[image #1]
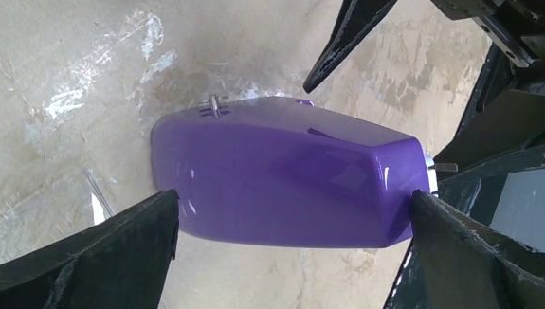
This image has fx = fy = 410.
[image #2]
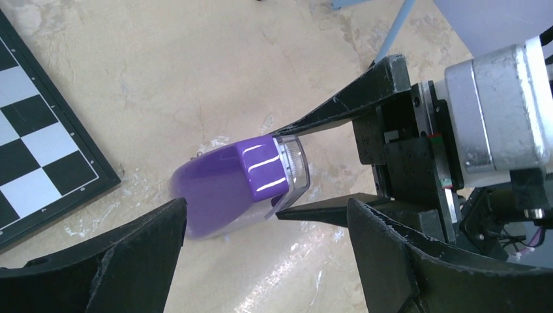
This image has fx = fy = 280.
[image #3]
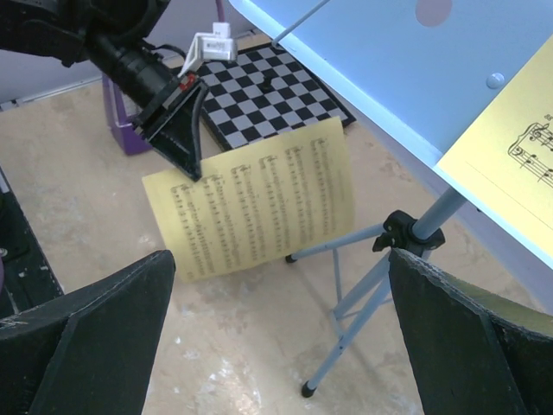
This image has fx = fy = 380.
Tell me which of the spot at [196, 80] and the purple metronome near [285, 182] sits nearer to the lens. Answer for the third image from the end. purple metronome near [285, 182]
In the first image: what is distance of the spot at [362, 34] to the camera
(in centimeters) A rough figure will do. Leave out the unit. 17
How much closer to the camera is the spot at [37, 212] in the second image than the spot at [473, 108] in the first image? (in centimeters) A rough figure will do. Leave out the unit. 21
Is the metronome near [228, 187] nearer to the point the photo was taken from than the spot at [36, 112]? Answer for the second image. Yes
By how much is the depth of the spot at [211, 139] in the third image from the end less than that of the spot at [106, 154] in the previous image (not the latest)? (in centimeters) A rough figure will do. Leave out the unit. 11
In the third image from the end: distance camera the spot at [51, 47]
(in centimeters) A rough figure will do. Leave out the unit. 27
